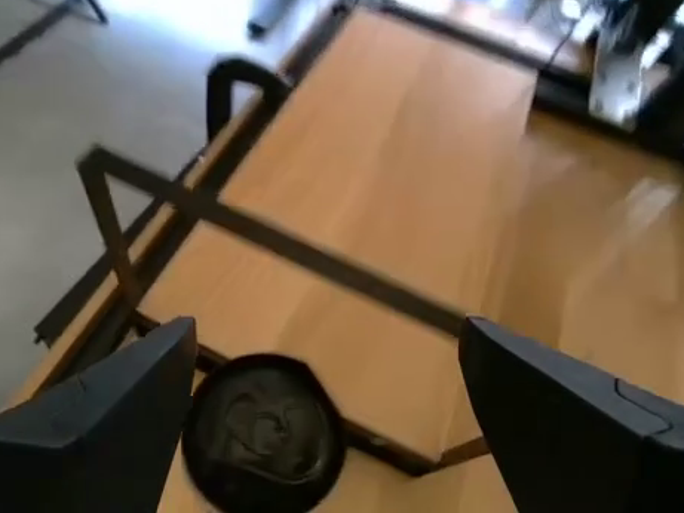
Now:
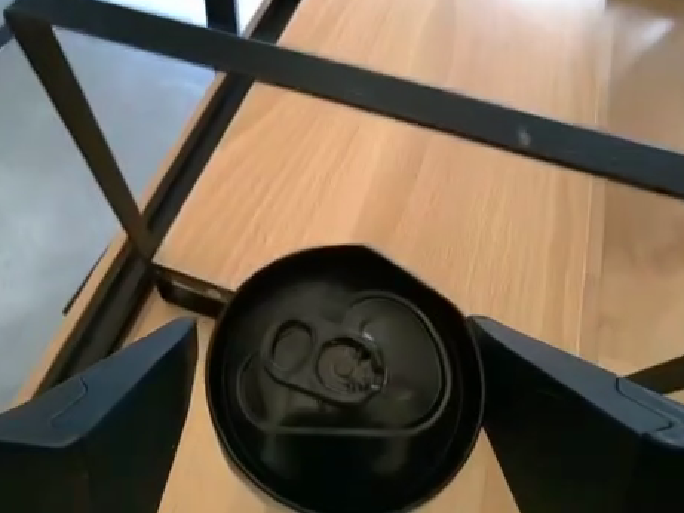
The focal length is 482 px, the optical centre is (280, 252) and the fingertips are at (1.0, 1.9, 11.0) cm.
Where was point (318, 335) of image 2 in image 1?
[258, 407]
